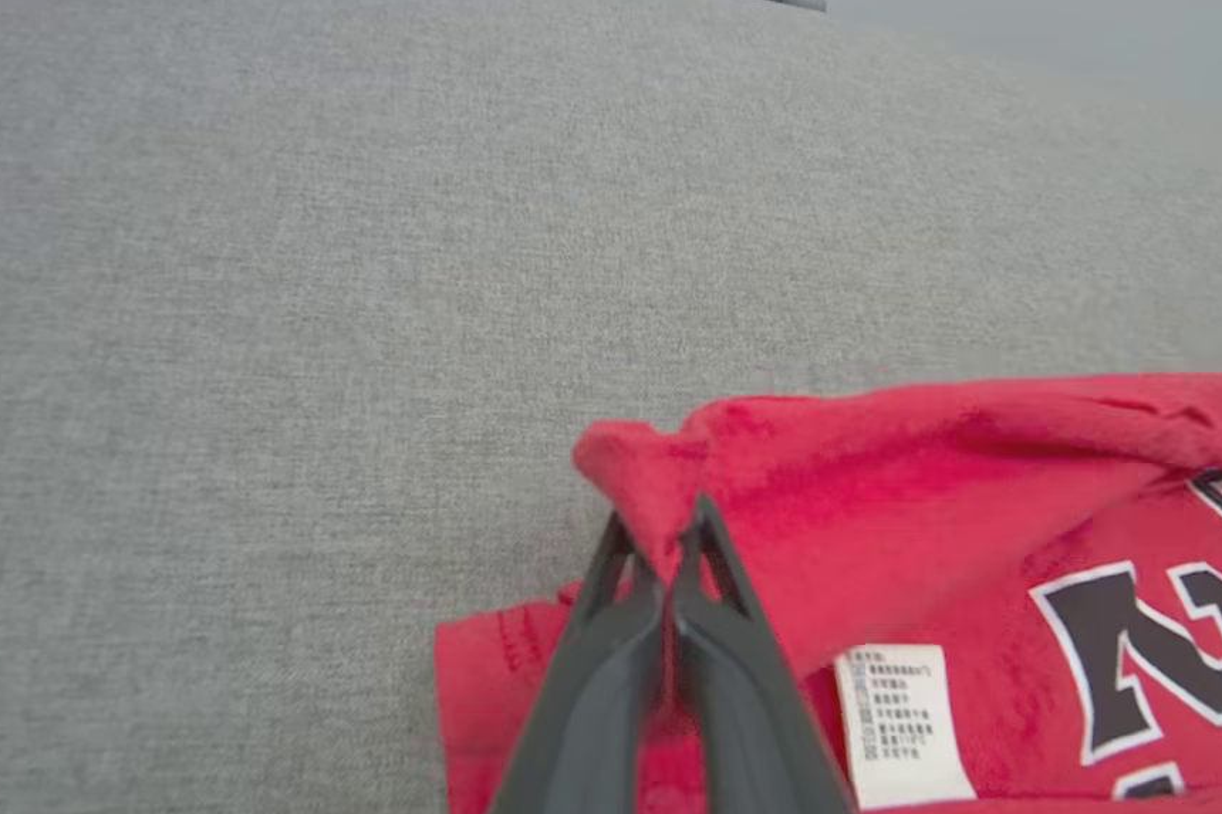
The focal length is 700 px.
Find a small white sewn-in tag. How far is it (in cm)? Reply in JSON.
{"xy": [888, 675], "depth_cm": 15.0}
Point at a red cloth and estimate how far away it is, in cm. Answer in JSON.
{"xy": [920, 502], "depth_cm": 16.9}
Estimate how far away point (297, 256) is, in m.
0.179
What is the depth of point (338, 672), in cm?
13.4
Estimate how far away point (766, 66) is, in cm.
29.1
